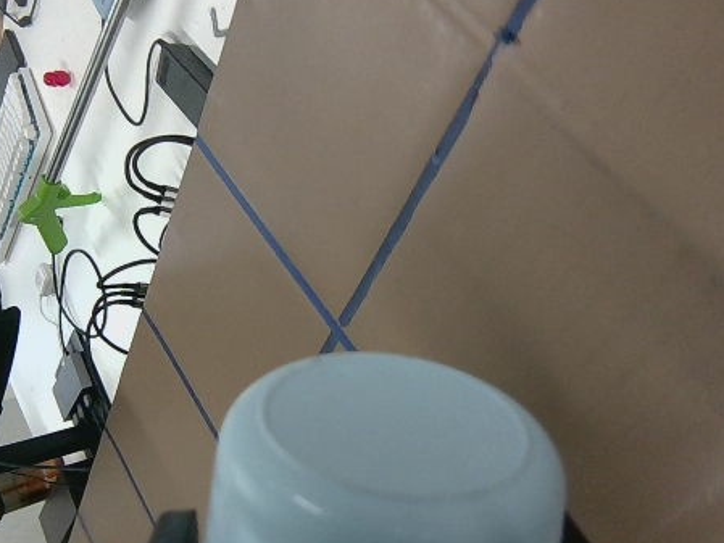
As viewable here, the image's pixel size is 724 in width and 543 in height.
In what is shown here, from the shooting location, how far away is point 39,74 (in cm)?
111.8

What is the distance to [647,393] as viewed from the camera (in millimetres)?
402

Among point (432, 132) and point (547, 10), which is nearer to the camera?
point (547, 10)

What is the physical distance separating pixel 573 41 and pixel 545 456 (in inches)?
12.68

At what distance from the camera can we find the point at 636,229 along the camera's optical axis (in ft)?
1.281

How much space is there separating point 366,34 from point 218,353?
1.161ft

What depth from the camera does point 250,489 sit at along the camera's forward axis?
0.363 feet

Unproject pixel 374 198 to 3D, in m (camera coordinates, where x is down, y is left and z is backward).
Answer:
(-0.051, -0.009, -0.524)

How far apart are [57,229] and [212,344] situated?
42.2 centimetres

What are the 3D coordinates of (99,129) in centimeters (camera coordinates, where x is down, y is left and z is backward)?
(-19.4, 35.8, -100.1)

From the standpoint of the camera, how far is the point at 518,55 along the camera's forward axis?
16.60 inches

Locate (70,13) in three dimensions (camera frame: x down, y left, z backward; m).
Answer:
(-0.354, 0.399, -1.002)

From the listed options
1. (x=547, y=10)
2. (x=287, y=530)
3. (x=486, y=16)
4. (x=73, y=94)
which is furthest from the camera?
(x=73, y=94)

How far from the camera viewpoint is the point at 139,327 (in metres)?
0.843

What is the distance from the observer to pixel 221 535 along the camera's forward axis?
0.116 meters

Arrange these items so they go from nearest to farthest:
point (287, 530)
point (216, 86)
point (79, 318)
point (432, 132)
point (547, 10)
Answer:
point (287, 530), point (547, 10), point (432, 132), point (216, 86), point (79, 318)

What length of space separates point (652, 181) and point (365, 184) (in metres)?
0.205

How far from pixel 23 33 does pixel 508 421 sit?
1230 millimetres

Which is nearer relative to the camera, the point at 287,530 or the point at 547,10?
the point at 287,530

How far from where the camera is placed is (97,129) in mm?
1005

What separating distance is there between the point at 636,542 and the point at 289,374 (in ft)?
1.165

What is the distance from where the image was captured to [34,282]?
1.307m

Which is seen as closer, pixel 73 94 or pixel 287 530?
pixel 287 530
